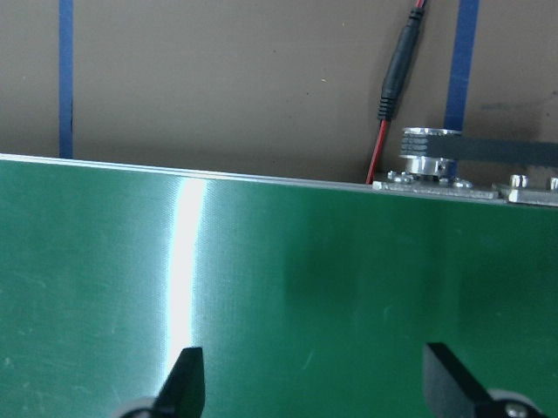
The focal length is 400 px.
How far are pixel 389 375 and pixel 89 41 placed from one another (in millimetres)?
263

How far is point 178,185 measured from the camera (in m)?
0.190

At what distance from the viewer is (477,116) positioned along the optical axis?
220 mm

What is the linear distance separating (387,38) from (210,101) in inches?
4.31

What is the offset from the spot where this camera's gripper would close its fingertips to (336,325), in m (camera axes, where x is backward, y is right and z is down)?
(-0.025, 0.013, -0.006)

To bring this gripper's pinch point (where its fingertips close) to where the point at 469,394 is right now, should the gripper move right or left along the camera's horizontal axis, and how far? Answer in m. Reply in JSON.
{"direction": "right", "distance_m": 0.040}

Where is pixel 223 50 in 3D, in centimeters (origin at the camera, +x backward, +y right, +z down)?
(-24.2, -3.6, -9.4)

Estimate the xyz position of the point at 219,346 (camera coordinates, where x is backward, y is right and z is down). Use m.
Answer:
(-0.198, -0.032, 0.069)

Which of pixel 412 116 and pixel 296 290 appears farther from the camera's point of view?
pixel 412 116

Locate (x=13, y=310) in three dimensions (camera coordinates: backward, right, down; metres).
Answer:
(-0.216, -0.146, 0.056)

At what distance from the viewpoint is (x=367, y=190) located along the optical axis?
6.82 inches

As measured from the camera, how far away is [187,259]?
0.194m

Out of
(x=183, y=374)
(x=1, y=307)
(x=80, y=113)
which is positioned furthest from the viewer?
(x=80, y=113)

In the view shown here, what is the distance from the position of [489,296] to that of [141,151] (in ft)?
0.704

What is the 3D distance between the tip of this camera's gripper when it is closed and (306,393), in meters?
0.043

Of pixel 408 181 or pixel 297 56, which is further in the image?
pixel 297 56

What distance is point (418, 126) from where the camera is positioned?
226mm

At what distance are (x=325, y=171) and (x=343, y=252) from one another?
74 mm

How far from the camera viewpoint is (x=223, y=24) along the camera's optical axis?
0.240 meters

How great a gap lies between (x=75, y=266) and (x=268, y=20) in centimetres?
17.2

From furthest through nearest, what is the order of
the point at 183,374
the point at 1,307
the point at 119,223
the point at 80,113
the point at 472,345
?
1. the point at 80,113
2. the point at 1,307
3. the point at 119,223
4. the point at 472,345
5. the point at 183,374

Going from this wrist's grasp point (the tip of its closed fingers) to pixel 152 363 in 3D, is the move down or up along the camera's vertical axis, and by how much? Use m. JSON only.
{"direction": "down", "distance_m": 0.020}

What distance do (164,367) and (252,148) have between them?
131 millimetres

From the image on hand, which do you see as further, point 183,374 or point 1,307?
point 1,307

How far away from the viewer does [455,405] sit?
4.32 inches

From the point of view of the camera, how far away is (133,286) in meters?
0.201

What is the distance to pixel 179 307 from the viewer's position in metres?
0.199
